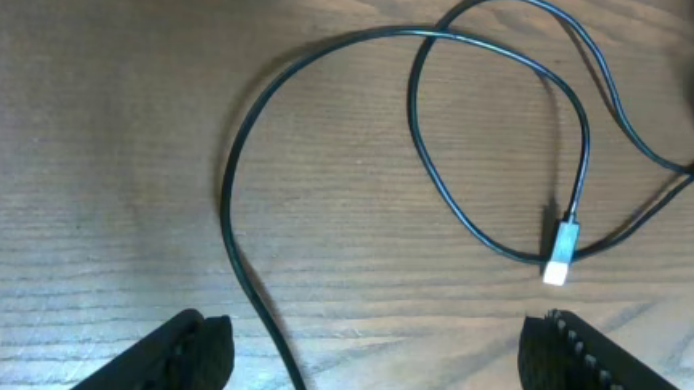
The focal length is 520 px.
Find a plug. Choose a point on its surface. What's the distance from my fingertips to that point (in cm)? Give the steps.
Where the fingertips would meet: pixel (372, 341), depth ~ 9.5 cm
Plug: pixel (555, 276), depth ~ 32.6 cm
Forward = object depth - fingertip depth = 32.6 - 9.5 = 23.1 cm
Right of the fingertips ~ 11.1 cm
Down from the fingertips ~ 4.2 cm
Distance = sqrt(forward**2 + right**2 + down**2) = sqrt(23.1**2 + 11.1**2 + 4.2**2) = 26.0 cm
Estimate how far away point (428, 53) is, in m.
0.304
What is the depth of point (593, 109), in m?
0.353
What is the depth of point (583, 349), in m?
0.078
